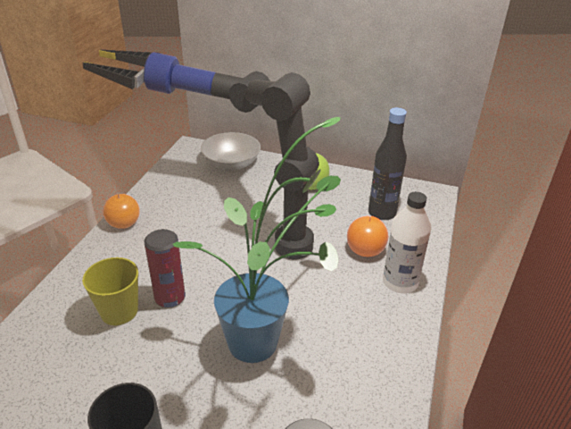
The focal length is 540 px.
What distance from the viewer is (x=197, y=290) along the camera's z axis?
0.95m

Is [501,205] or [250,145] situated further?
[501,205]

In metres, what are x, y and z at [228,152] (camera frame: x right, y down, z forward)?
(-0.136, -0.149, 1.308)

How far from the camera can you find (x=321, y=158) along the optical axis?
1169 mm

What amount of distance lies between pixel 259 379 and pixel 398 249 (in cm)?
30.8

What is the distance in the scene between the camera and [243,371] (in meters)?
0.82

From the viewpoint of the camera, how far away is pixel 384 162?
1040 millimetres

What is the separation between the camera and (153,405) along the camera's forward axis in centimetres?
70.1

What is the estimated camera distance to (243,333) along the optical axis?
0.77 m

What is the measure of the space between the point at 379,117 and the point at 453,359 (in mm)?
974

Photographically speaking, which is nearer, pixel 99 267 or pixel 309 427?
pixel 309 427

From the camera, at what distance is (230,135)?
1.31m

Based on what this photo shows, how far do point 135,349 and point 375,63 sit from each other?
0.76 m

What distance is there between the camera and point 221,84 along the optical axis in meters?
0.99

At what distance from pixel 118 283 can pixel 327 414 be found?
0.41m

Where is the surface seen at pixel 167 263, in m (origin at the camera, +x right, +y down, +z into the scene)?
(-0.186, 0.076, 0.855)

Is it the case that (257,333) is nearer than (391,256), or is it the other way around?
(257,333)
